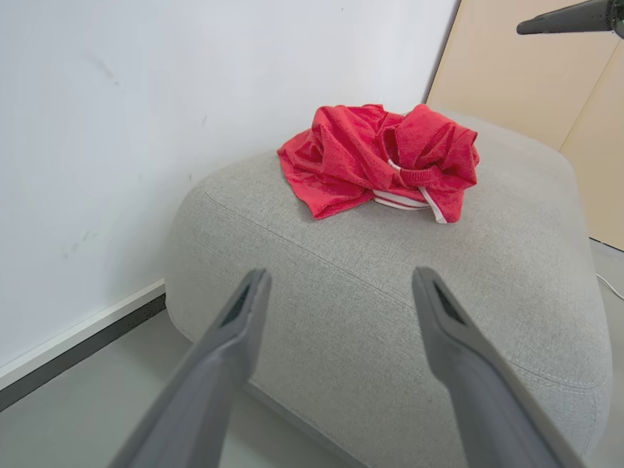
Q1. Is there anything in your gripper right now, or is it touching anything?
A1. No, my gripper is open and empty, and it doesn't appear to be touching anything.

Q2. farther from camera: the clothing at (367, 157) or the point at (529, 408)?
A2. The clothing at (367, 157) is farther.

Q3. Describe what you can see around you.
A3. A crumpled red garment with white trim lies on a rounded grey upholstered seat. The seat stands on a grey floor beside a white wall, with light wood-toned panels at the back right. Two dark gripper fingers are in the foreground, and part of a dark object shows at the top right.

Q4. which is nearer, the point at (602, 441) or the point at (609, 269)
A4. The point at (602, 441) is the nearer one.

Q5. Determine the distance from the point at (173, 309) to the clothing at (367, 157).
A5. About 34.7 cm, straight-line.

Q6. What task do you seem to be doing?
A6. Probably picking up the red garment.

